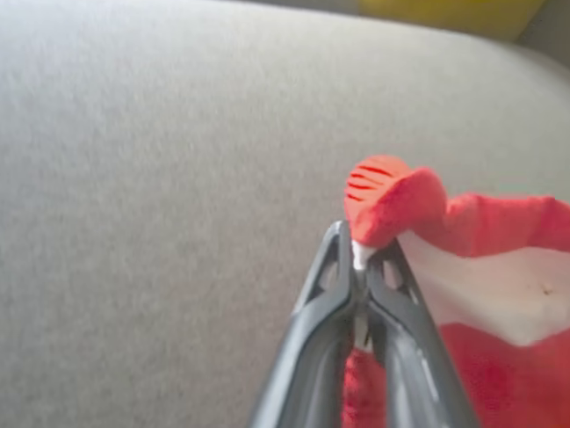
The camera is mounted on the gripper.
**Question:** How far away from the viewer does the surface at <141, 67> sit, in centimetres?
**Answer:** approximately 26.3 centimetres

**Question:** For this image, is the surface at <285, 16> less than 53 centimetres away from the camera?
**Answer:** yes

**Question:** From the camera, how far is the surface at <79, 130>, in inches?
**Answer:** approximately 8.6 inches

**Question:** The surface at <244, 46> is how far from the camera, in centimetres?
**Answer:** approximately 31.4 centimetres

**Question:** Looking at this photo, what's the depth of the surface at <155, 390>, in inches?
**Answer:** approximately 6.2 inches

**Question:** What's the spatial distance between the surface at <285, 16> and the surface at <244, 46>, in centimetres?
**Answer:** approximately 8.3 centimetres

